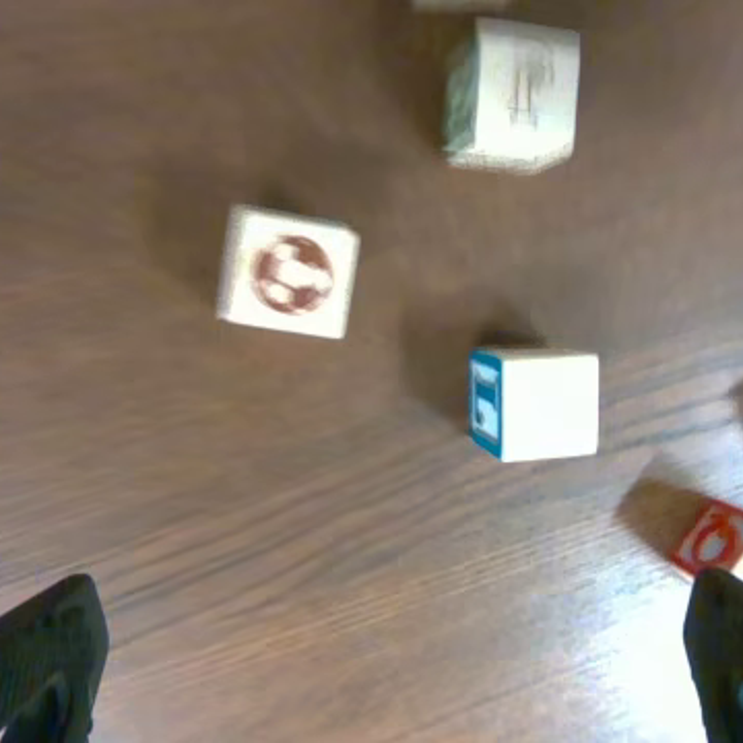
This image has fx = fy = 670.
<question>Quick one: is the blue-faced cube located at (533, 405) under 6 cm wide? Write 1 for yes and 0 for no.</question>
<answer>1</answer>
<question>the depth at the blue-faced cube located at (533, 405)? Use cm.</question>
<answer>~19.9 cm</answer>
